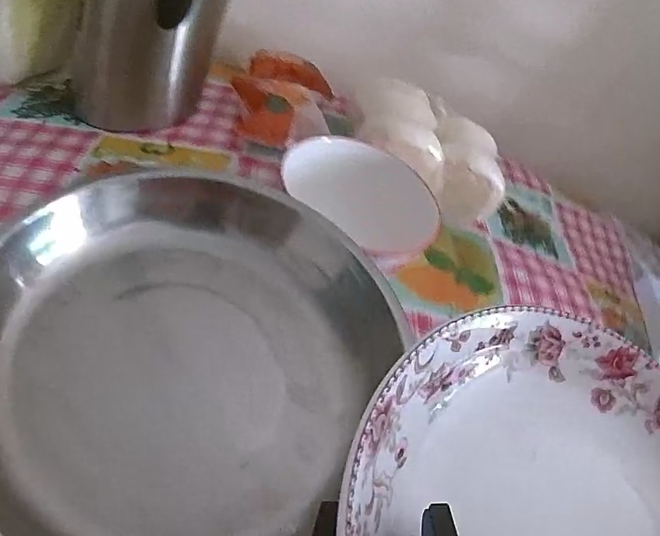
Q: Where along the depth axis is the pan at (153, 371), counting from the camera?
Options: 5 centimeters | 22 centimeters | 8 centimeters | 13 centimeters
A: 22 centimeters
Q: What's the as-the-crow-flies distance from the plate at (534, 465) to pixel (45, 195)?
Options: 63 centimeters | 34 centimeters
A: 34 centimeters
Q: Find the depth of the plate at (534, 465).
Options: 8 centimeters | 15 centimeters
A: 15 centimeters
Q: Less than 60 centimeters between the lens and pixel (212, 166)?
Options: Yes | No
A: Yes
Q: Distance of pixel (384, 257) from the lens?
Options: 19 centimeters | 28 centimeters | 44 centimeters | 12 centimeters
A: 28 centimeters
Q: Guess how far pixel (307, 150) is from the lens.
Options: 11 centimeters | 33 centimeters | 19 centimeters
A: 33 centimeters
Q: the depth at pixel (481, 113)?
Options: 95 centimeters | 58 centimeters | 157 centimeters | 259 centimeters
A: 58 centimeters
